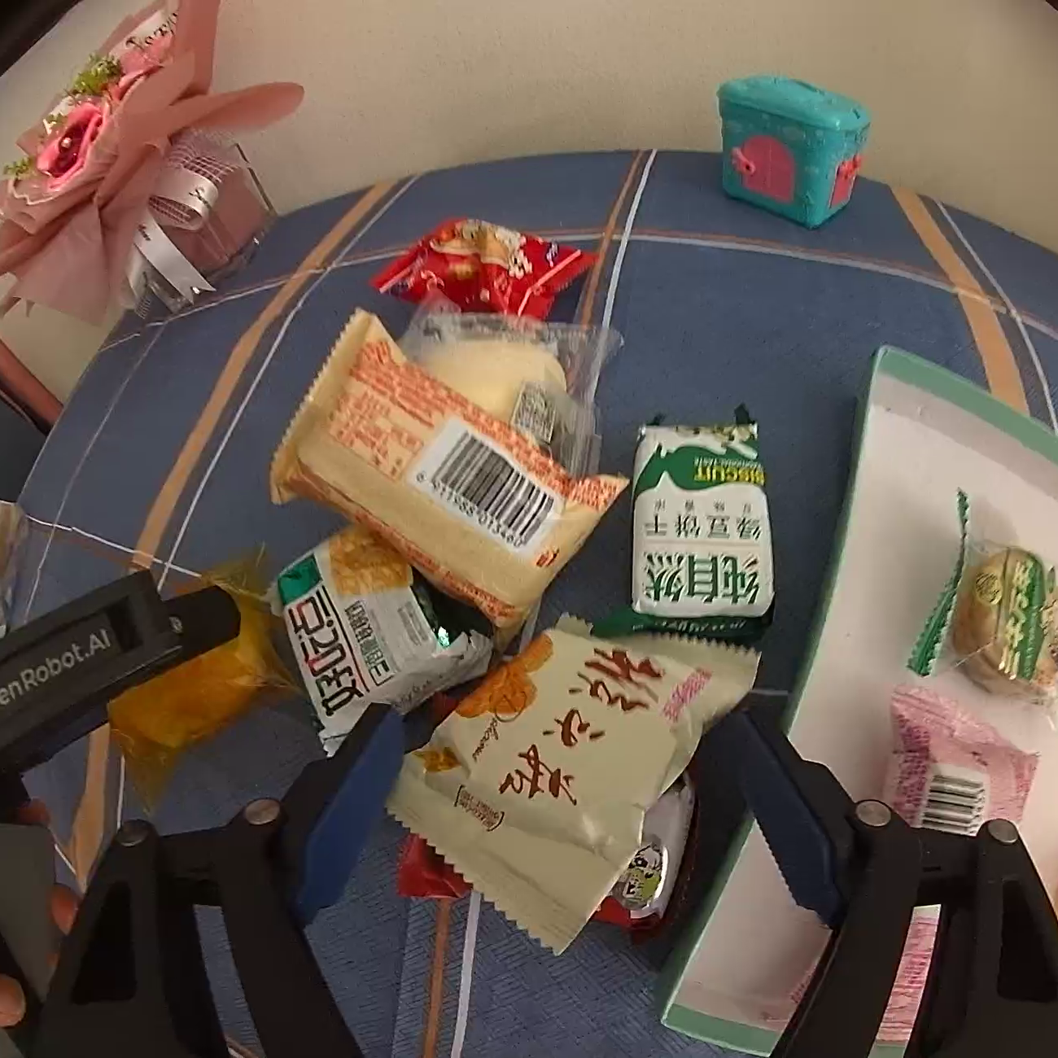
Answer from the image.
Could you check if the green packet at (x=705, y=567) is to the left or right of the orange cake packet at (x=379, y=442) in this image?
Answer: Right
Toward the green packet at (x=705, y=567): must the barcode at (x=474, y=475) shift left or right in the frame?
Answer: Right
Does the barcode measure narrower than 3 centimeters?
Answer: Yes
